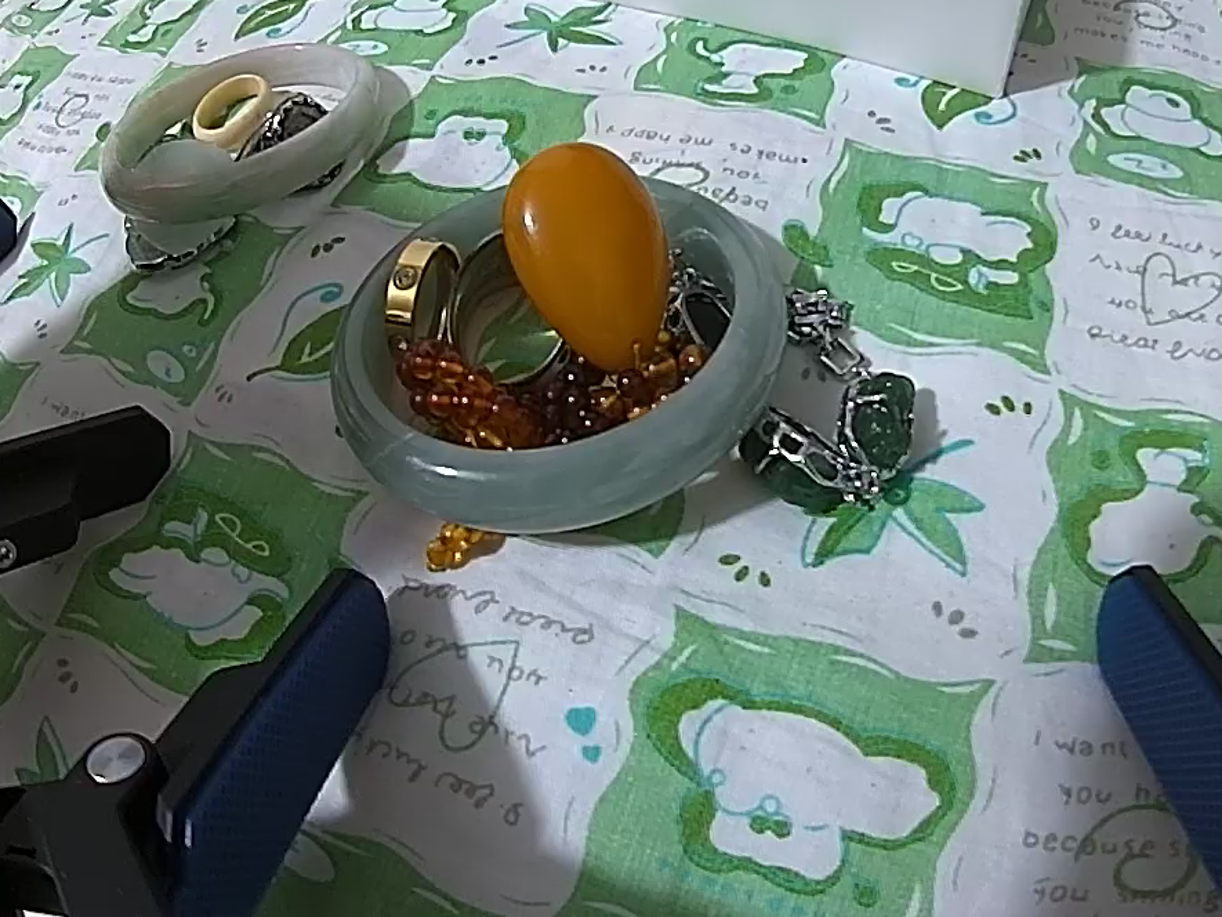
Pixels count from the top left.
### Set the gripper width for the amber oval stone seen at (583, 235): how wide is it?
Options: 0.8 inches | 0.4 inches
0.8 inches

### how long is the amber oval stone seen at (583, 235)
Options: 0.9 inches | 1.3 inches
1.3 inches

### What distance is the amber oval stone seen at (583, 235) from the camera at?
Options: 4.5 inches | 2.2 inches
4.5 inches

